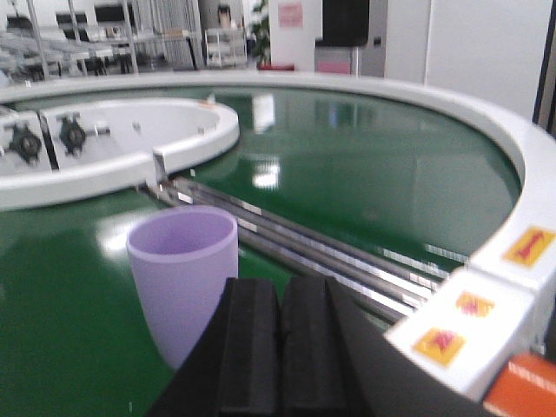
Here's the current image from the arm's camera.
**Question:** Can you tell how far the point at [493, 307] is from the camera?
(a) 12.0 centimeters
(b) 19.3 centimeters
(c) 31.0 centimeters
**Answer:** (c) 31.0 centimeters

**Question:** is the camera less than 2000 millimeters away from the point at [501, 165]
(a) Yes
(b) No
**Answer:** (a) Yes

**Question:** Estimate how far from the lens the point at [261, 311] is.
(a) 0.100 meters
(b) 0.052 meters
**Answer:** (a) 0.100 meters

